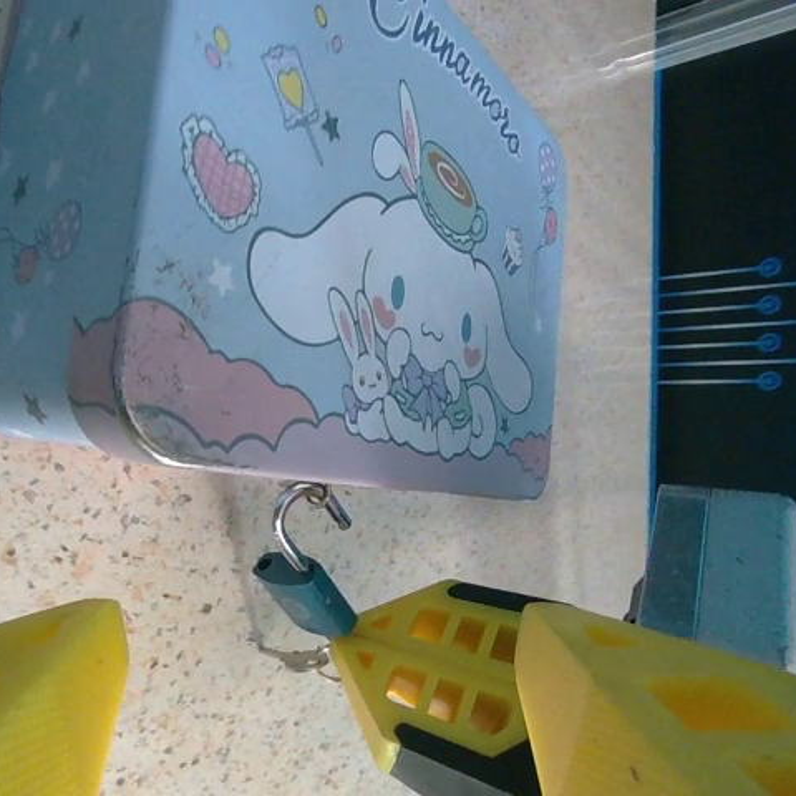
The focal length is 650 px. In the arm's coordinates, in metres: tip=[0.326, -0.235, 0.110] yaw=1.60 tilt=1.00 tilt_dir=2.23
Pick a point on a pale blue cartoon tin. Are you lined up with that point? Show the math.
Pale blue cartoon tin: at (329, 249)
Where the gripper would land if it went straight down: (4, 549)
Gap right in the image ≈ 0.031 m
Gap up in the image ≈ 0.066 m
Image right, in the arm's axes = (cos(yaw), sin(yaw)) = (cos(1.60), sin(1.60)) = (-0.029, 1.000)
Image up, in the arm's axes = (-sin(yaw), cos(yaw)) = (-1.000, -0.029)
Move = gap right * image right + gap up * image up = 0.031 * (-0.029, 1.000) + 0.066 * (-1.000, -0.029) = (-0.067, 0.029) m
New position = tip + move = (0.326, -0.235) + (-0.067, 0.029) = (0.259, -0.206) m
Length of the move = sqrt((-0.067)^2 + 0.029^2) = 0.073 m
Lined up (within 0.02 m)? 0.073 >= 0.02, so no
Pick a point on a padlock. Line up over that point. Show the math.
Padlock: at (299, 592)
Where the gripper would land if it went straight down: (4, 549)
Gap right in the image ≈ 0.066 m
Gap up in the image ≈ -0.017 m
Image right, in the arm's axes = (cos(yaw), sin(yaw)) = (cos(1.60), sin(1.60)) = (-0.029, 1.000)
Image up, in the arm's axes = (-sin(yaw), cos(yaw)) = (-1.000, -0.029)
Move = gap right * image right + gap up * image up = 0.066 * (-0.029, 1.000) + (-0.017) * (-1.000, -0.029) = (0.015, 0.066) m
New position = tip + move = (0.326, -0.235) + (0.015, 0.066) = (0.341, -0.169) m
Length of the move = sqrt(0.015^2 + 0.066^2) = 0.068 m
Lined up before moving (within 0.02 m)? 0.068 >= 0.02, so no
